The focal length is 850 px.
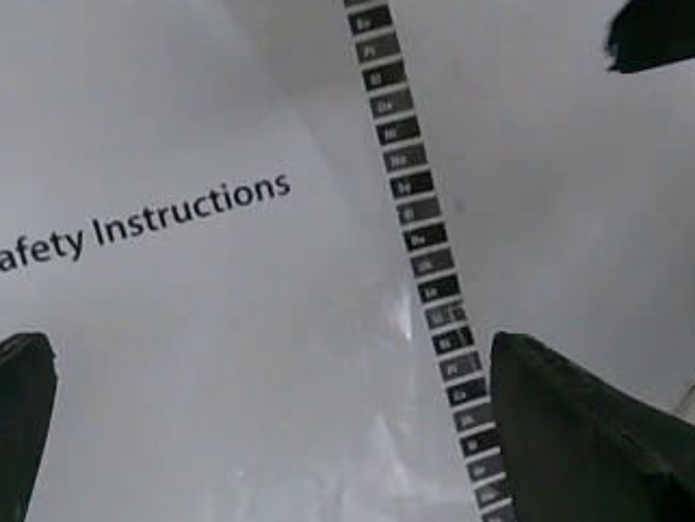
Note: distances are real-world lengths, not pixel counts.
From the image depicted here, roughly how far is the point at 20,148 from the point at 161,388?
0.250 ft

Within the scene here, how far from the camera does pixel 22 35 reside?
234 mm

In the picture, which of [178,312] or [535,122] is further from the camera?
[535,122]

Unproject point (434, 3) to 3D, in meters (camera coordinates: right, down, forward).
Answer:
(0.032, -0.095, 0.315)

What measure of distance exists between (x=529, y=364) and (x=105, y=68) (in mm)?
169

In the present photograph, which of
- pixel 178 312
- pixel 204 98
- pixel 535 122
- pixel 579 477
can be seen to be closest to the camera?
pixel 579 477

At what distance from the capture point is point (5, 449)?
123 millimetres

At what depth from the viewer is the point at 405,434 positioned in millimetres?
266

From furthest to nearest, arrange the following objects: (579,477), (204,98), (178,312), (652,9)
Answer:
1. (204,98)
2. (178,312)
3. (652,9)
4. (579,477)

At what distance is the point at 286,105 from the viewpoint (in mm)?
272

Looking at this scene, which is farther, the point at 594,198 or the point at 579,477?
the point at 594,198

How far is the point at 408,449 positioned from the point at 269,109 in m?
0.115

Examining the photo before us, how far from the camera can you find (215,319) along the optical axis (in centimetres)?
24.3

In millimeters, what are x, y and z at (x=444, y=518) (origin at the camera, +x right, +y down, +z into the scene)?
(30, 80, 266)

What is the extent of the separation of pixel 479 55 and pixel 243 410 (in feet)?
0.537

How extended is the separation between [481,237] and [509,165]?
0.033 meters

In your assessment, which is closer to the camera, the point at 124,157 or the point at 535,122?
the point at 124,157

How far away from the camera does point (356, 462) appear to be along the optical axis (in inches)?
10.03

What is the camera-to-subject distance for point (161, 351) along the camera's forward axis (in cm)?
23.3

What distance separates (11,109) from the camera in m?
0.227

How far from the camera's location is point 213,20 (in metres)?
0.266

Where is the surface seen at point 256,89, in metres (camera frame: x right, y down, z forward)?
(-0.029, -0.054, 0.268)
